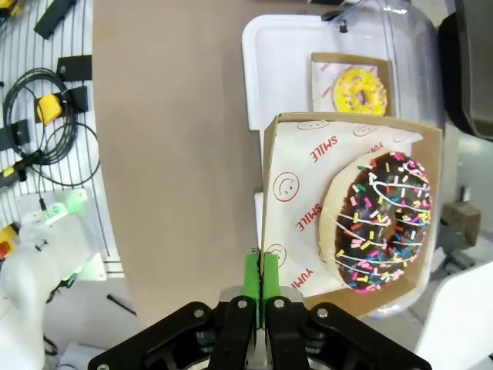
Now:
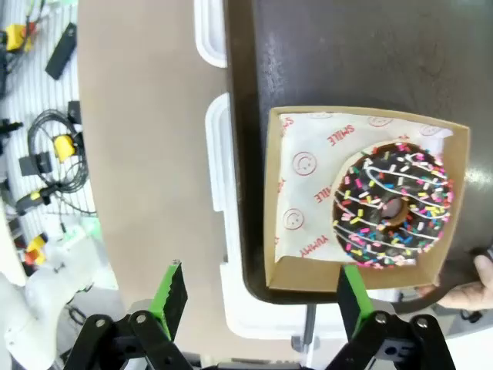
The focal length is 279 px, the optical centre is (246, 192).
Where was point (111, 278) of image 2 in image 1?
[98, 267]
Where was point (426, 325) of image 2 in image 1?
on the gripper
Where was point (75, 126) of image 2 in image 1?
[65, 83]
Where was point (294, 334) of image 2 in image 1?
hidden
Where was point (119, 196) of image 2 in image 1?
[132, 134]
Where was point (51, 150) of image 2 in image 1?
[31, 117]
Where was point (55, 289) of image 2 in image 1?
[38, 270]
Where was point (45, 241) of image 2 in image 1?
[16, 231]
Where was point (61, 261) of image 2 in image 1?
[43, 238]
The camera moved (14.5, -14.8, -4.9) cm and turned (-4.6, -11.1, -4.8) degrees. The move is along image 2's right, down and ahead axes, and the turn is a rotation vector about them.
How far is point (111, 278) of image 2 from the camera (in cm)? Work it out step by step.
In image 1: (98, 267)
Lens distortion: too large to triangulate
Depth ≈ 73.5 cm
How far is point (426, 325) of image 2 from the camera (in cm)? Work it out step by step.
In image 1: it moves with the camera, so can't triangulate
Depth ≈ 7.7 cm
